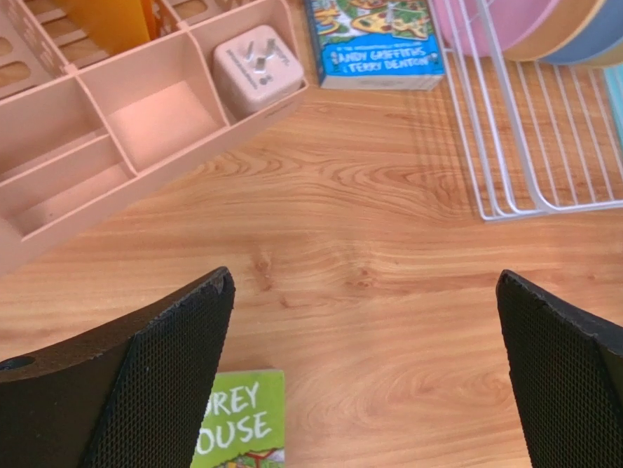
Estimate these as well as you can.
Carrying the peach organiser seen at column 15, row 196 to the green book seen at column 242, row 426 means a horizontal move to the right in the frame.
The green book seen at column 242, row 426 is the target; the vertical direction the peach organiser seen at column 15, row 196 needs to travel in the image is down.
